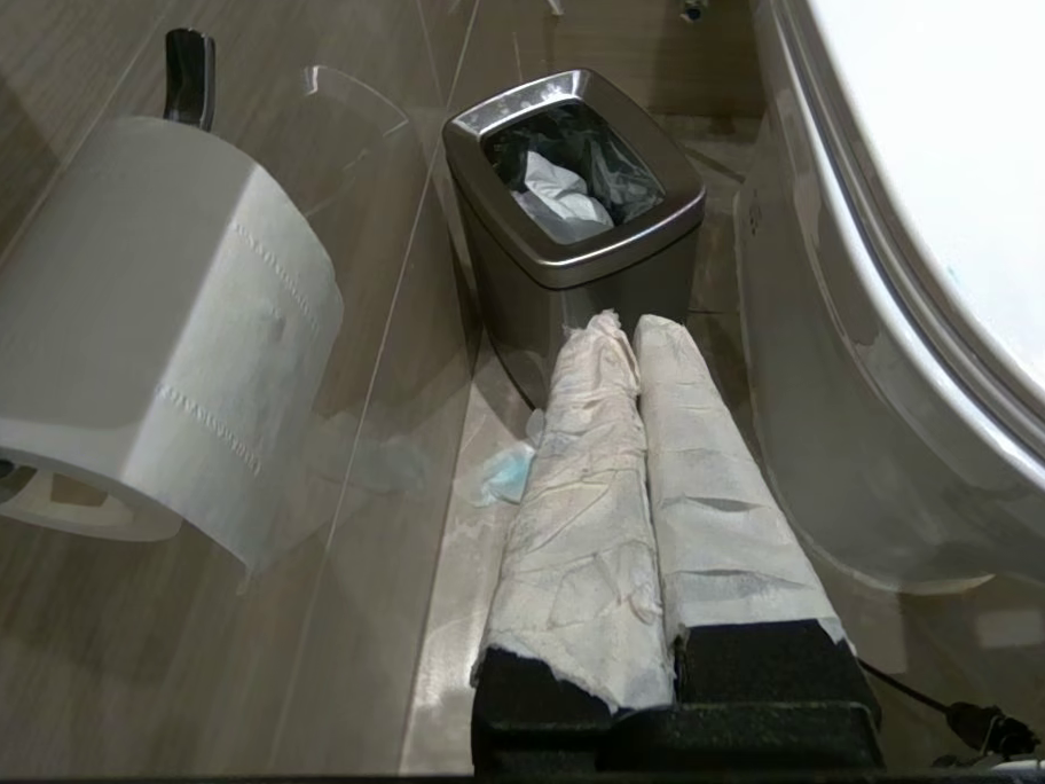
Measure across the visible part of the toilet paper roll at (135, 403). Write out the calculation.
True size ~ 10.3 cm
Endpoints: (62, 528), (269, 175)
Size in the image = sqrt((269 - 62)**2 + (528 - 175)**2) = 409 px
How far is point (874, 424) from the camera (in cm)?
44.9
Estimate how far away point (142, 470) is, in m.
0.16
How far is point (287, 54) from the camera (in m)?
0.37
